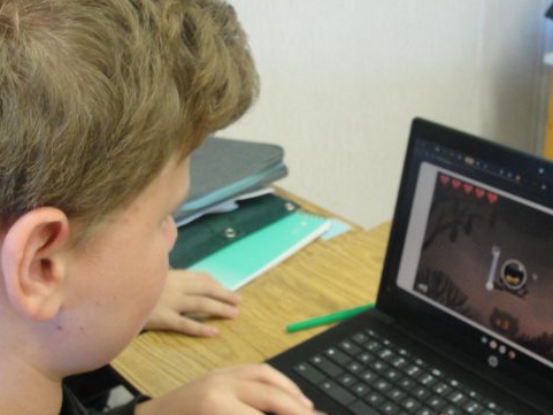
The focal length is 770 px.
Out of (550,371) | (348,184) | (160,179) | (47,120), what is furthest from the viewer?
(348,184)

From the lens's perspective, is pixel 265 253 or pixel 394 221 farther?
pixel 265 253

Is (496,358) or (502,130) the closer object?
(496,358)

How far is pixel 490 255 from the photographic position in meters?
0.78

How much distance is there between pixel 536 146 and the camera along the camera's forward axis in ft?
7.99

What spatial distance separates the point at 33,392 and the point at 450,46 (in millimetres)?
1635

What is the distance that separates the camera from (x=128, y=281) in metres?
0.60

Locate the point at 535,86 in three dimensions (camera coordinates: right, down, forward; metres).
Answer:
(0.79, -0.37, 2.31)

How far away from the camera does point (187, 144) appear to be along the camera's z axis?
600mm

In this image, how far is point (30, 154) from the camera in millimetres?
502

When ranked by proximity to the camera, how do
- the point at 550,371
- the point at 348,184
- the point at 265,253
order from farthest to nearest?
the point at 348,184 > the point at 265,253 > the point at 550,371

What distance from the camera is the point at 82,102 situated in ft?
1.65

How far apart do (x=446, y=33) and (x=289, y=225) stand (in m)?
1.06

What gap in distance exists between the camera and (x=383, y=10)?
71.1 inches

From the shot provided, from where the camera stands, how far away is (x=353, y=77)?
1821 millimetres

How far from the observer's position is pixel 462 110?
7.07 ft

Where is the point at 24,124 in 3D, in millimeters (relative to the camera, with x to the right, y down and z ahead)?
(-160, -53, 494)

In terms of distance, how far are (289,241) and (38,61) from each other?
25.8 inches

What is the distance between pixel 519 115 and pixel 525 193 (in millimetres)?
1685

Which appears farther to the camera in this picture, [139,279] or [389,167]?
[389,167]

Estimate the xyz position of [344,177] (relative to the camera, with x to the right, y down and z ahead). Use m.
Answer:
(0.17, -0.08, 1.93)

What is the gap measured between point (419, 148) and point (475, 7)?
1.34 metres

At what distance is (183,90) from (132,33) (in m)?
0.06
